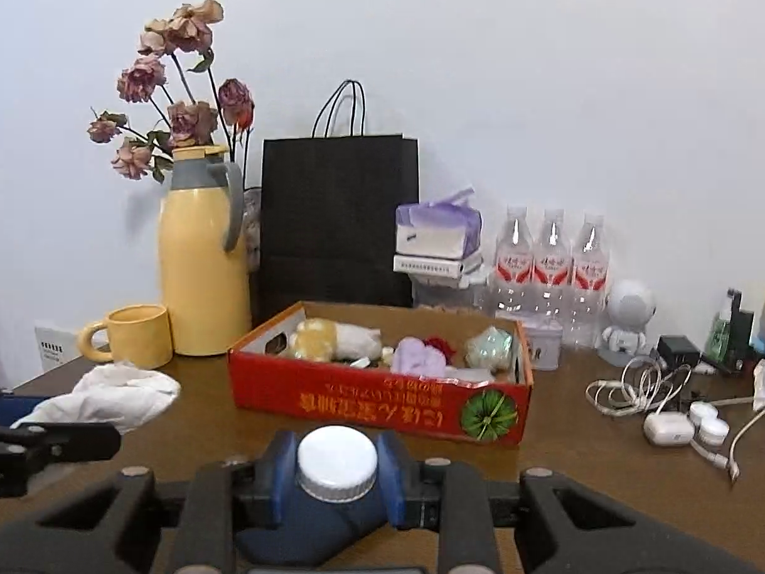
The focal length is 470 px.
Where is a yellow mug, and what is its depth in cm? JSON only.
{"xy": [138, 329], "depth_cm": 60.1}
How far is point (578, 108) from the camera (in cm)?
60.4
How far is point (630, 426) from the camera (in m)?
0.46
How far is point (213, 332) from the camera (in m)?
0.66
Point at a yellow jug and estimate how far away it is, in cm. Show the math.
Position in the image: (204, 261)
Edge pixels: (159, 253), (245, 248)
Span in pixels = √((245 - 159)² + (253 - 248)²) = 86 px
True span ≈ 12.6 cm
Depth = focal length · true span / span in pixels = 470 · 12.6 / 86 = 68.9 cm
